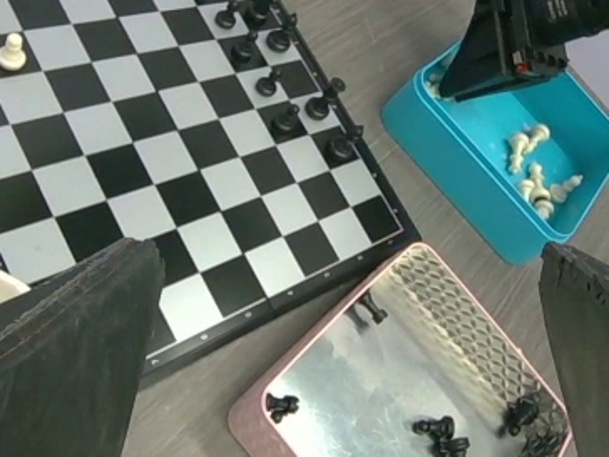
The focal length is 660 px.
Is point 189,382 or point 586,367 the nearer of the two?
point 586,367

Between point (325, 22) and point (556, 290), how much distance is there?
0.48 meters

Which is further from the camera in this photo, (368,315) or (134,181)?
(368,315)

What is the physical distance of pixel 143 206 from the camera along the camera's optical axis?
1.355 ft

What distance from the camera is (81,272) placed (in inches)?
4.81

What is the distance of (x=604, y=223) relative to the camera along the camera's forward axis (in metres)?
0.64

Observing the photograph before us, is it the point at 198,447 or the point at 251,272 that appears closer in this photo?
the point at 198,447

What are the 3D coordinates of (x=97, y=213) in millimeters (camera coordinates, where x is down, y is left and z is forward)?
(-10, 121, 399)

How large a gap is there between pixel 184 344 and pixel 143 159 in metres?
0.12

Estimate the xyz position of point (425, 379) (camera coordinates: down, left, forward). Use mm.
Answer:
(106, -86, 469)

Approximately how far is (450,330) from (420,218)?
0.10 metres

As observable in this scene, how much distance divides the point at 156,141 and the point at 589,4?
0.33 metres

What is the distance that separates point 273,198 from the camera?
0.46m

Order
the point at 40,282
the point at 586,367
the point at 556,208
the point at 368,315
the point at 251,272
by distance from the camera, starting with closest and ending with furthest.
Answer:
the point at 586,367 → the point at 40,282 → the point at 251,272 → the point at 368,315 → the point at 556,208

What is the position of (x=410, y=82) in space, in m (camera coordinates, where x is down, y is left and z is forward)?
(-0.118, -0.086, 0.521)

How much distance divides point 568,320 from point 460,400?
0.37 m

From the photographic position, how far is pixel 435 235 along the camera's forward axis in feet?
1.74

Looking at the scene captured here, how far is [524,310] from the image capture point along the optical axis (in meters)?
0.54

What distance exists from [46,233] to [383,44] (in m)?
0.35

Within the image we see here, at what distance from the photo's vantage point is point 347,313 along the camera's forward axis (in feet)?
1.51

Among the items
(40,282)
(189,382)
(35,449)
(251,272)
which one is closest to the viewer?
(35,449)

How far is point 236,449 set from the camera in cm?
39.7

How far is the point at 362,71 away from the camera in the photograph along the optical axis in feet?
1.86
